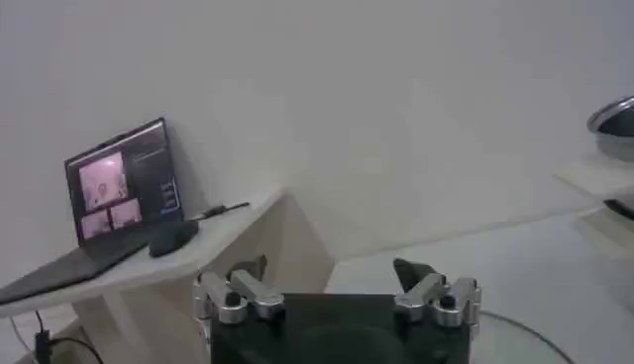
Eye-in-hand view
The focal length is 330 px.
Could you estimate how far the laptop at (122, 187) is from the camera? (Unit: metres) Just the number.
0.839

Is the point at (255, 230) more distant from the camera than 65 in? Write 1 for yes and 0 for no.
0

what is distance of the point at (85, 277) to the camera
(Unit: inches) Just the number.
21.1

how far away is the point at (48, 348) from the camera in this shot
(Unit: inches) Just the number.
34.2

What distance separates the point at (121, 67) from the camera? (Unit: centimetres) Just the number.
81.0

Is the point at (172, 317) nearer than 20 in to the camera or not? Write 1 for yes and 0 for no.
0

